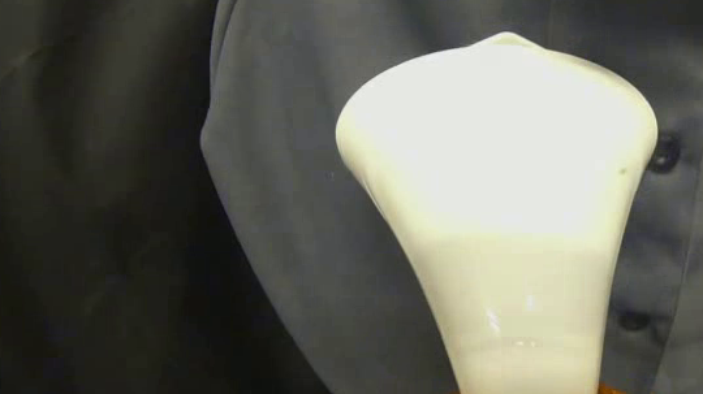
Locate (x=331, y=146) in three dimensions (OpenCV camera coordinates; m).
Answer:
(-0.010, -0.025, 0.187)

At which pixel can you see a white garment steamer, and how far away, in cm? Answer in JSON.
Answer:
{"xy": [503, 176], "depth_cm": 10.4}

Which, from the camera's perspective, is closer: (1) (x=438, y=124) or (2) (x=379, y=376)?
(1) (x=438, y=124)

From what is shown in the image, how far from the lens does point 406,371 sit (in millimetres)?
238

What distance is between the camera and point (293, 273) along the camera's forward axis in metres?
0.227

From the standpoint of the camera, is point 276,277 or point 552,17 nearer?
point 552,17

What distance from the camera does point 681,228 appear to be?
14.1 centimetres

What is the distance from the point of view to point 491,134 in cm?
10.7

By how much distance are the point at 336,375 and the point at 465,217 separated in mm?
203

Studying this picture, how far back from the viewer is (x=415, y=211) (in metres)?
0.115

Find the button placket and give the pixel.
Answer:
(663, 152)

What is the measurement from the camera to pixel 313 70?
0.176m

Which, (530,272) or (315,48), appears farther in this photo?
(315,48)

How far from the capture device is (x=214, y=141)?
0.212 meters

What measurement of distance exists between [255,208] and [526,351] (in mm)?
157

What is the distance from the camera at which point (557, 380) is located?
0.307ft

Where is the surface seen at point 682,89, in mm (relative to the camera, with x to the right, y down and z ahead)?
(119, -51, 120)

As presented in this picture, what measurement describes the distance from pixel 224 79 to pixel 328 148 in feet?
0.228

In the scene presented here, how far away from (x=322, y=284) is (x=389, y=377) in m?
0.086
